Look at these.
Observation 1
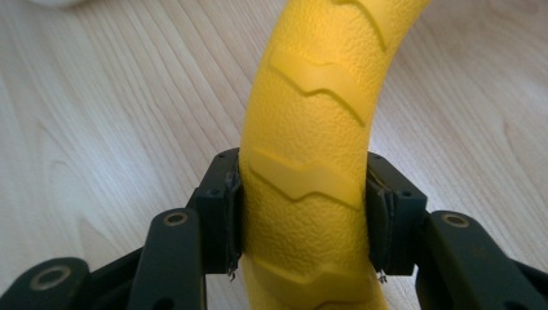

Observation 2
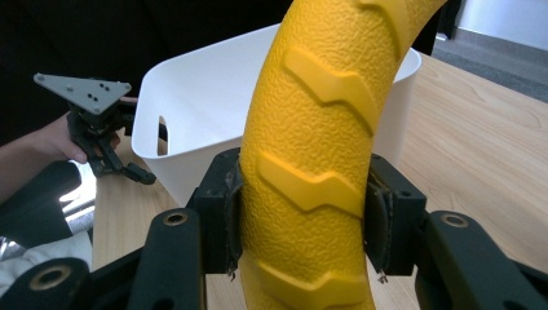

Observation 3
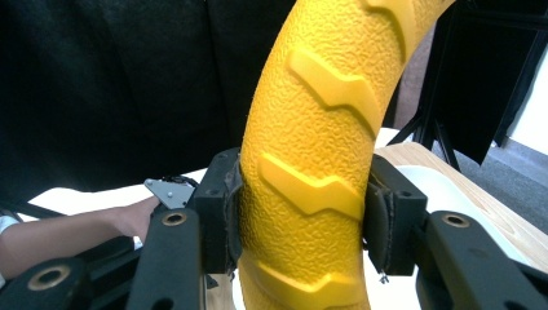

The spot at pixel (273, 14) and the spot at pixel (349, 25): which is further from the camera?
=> The spot at pixel (273, 14)
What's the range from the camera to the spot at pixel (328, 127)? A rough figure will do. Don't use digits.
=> Seven centimetres
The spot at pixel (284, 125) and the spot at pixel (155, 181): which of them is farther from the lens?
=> The spot at pixel (155, 181)
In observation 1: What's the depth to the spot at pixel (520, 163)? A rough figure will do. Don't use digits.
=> Fourteen centimetres
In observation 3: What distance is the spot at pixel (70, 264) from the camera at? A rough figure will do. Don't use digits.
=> Six centimetres
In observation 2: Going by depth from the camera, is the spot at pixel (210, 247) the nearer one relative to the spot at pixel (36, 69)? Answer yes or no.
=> Yes
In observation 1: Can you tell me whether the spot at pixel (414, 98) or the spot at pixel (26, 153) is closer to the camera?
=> The spot at pixel (414, 98)
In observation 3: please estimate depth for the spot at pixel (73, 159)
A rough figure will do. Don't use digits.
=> One hundred thirty centimetres
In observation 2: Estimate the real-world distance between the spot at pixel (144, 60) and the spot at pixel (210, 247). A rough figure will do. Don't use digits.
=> One hundred thirty-five centimetres
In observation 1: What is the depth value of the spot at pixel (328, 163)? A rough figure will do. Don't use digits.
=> Seven centimetres
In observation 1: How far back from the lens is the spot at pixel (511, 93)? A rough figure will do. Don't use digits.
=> Fourteen centimetres
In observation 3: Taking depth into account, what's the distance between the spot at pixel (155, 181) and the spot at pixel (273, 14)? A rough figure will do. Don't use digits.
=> One hundred seven centimetres
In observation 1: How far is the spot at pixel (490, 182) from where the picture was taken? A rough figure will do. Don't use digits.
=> Fourteen centimetres
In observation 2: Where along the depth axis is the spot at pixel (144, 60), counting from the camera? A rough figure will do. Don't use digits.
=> One hundred twenty-three centimetres
